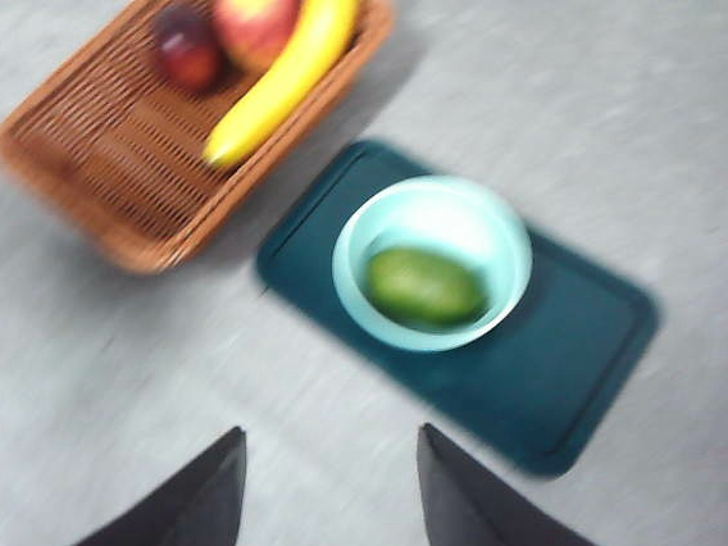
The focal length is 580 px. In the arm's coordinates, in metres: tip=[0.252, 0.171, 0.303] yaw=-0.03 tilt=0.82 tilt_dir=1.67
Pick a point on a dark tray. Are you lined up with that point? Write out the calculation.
Dark tray: at (577, 371)
Going straight down, the gripper lands at: (383, 533)
Gap right in the picture ≈ 0.136 m
Gap up in the picture ≈ 0.104 m
Picture right, in the arm's axes = (cos(yaw), sin(yaw)) = (cos(-0.03), sin(-0.03)) = (1.000, -0.030)
Picture up, in the arm's axes = (-sin(yaw), cos(yaw)) = (0.030, 1.000)
Move = gap right × picture right + gap up × picture up = 0.136 × (1.000, -0.030) + 0.104 × (0.030, 1.000) = (0.139, 0.100) m
Goal = tip + move = (0.252, 0.171) + (0.139, 0.100) = (0.391, 0.271) m
Distance to move = √(0.139² + 0.100²) = 0.171 m
Lined up (within 0.02 m)? 0.171 ≥ 0.02, so no
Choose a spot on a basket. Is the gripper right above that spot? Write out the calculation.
Basket: at (126, 155)
Going straight down, the gripper lands at: (383, 533)
Gap right in the picture ≈ -0.204 m
Gap up in the picture ≈ 0.292 m
Picture right, in the arm's axes = (cos(yaw), sin(yaw)) = (cos(-0.03), sin(-0.03)) = (1.000, -0.030)
Picture up, in the arm's axes = (-sin(yaw), cos(yaw)) = (0.030, 1.000)
Move = gap right × picture right + gap up × picture up = -0.204 × (1.000, -0.030) + 0.292 × (0.030, 1.000) = (-0.195, 0.298) m
Goal = tip + move = (0.252, 0.171) + (-0.195, 0.298) = (0.057, 0.469) m
Distance to move = √((-0.195)² + 0.298²) = 0.356 m
Lined up (within 0.02 m)? 0.356 ≥ 0.02, so no
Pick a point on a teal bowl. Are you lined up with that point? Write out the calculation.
Teal bowl: at (473, 221)
Going straight down, the gripper lands at: (383, 533)
Gap right in the picture ≈ 0.069 m
Gap up in the picture ≈ 0.196 m
Picture right, in the arm's axes = (cos(yaw), sin(yaw)) = (cos(-0.03), sin(-0.03)) = (1.000, -0.030)
Picture up, in the arm's axes = (-sin(yaw), cos(yaw)) = (0.030, 1.000)
Move = gap right × picture right + gap up × picture up = 0.069 × (1.000, -0.030) + 0.196 × (0.030, 1.000) = (0.075, 0.194) m
Goal = tip + move = (0.252, 0.171) + (0.075, 0.194) = (0.327, 0.365) m
Distance to move = √(0.075² + 0.194²) = 0.208 m
Lined up (within 0.02 m)? 0.208 ≥ 0.02, so no
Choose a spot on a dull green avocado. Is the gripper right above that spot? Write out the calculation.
Dull green avocado: at (426, 287)
Going straight down, the gripper lands at: (383, 533)
Gap right in the picture ≈ 0.035 m
Gap up in the picture ≈ 0.144 m
Picture right, in the arm's axes = (cos(yaw), sin(yaw)) = (cos(-0.03), sin(-0.03)) = (1.000, -0.030)
Picture up, in the arm's axes = (-sin(yaw), cos(yaw)) = (0.030, 1.000)
Move = gap right × picture right + gap up × picture up = 0.035 × (1.000, -0.030) + 0.144 × (0.030, 1.000) = (0.039, 0.143) m
Goal = tip + move = (0.252, 0.171) + (0.039, 0.143) = (0.291, 0.314) m
Distance to move = √(0.039² + 0.143²) = 0.148 m
Lined up (within 0.02 m)? 0.148 ≥ 0.02, so no
